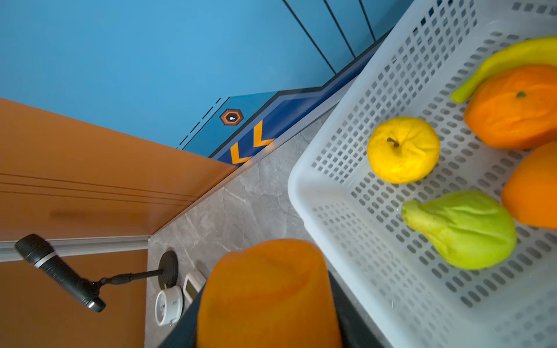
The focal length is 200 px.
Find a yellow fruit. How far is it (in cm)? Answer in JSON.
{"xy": [402, 151], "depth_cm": 21.4}
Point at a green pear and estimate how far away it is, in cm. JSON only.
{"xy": [461, 229], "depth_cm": 17.7}
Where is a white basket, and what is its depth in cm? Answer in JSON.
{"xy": [331, 211], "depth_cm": 26.7}
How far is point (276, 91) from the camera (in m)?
0.358
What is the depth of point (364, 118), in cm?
25.6
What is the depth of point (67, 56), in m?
0.233
